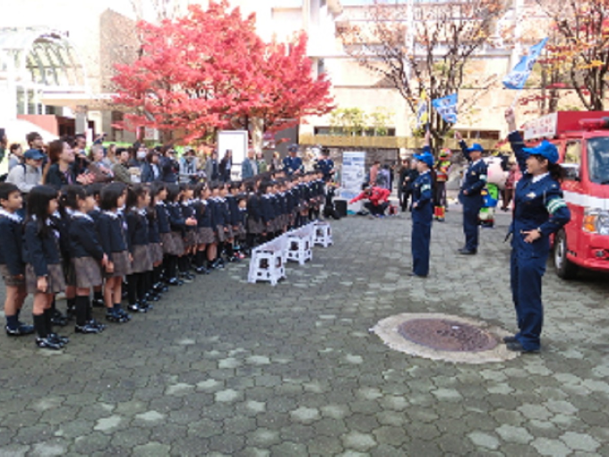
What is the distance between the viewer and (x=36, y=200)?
4.80 m

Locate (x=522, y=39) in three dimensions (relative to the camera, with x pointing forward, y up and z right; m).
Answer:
(19.30, 6.98, 8.03)

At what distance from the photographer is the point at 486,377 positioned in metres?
4.59

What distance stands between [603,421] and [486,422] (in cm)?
89

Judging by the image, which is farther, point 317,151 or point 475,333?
point 317,151

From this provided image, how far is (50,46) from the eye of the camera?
27181 millimetres

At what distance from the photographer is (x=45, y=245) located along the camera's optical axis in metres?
4.89

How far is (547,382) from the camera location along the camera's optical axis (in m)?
4.53

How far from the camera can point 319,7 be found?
1291 inches

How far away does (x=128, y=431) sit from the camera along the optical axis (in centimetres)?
359

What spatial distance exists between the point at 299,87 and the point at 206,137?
166 inches

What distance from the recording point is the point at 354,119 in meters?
27.5

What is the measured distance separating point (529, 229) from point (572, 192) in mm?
3449

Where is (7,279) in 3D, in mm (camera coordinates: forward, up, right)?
(5006, -492, -2841)

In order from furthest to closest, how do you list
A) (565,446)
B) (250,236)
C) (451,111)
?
(451,111) > (250,236) > (565,446)

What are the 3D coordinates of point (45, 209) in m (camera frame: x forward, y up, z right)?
(4.82, 0.17, -2.39)

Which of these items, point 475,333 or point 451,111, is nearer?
point 475,333

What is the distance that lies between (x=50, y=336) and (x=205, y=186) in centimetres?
373

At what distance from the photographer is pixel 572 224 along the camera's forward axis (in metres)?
7.74

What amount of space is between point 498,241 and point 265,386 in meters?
8.87

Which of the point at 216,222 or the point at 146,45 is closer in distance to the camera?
the point at 216,222

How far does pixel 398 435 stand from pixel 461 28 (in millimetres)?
16721

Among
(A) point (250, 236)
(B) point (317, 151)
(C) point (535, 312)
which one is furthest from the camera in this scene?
(B) point (317, 151)
